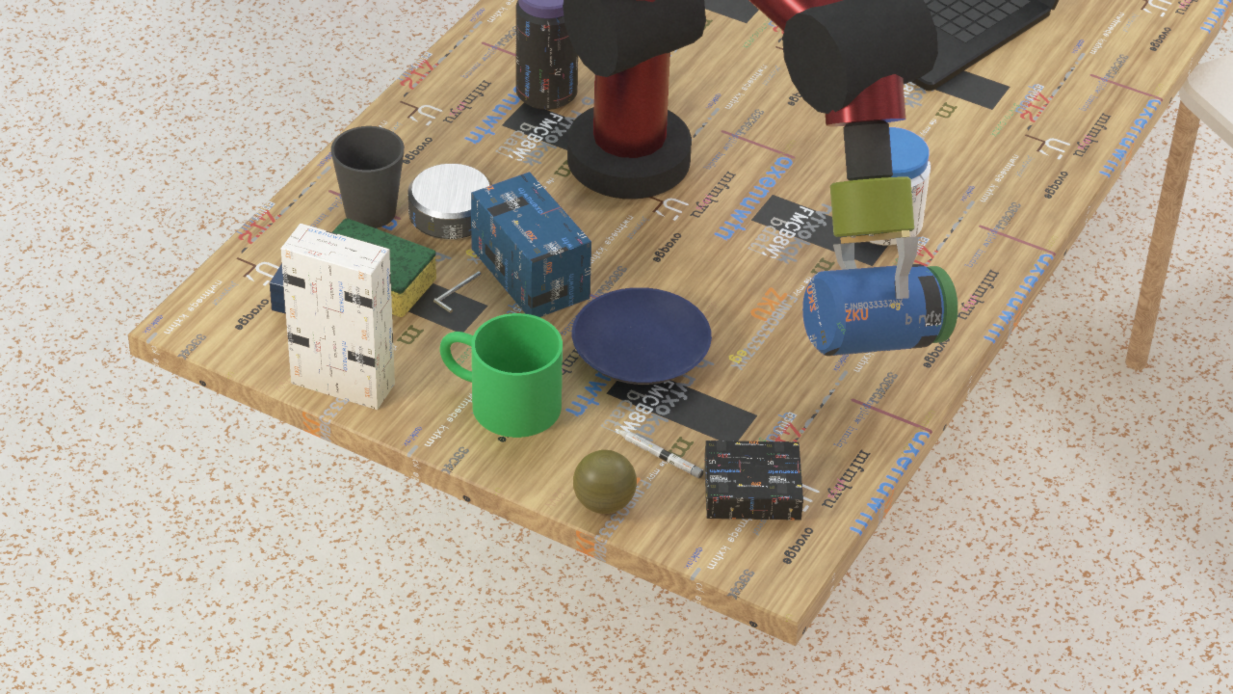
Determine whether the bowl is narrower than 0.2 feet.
no
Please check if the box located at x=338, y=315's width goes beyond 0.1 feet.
yes
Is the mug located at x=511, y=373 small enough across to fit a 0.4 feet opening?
yes
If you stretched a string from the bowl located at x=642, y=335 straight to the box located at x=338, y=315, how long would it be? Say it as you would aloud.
one foot
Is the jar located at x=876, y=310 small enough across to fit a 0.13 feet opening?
no
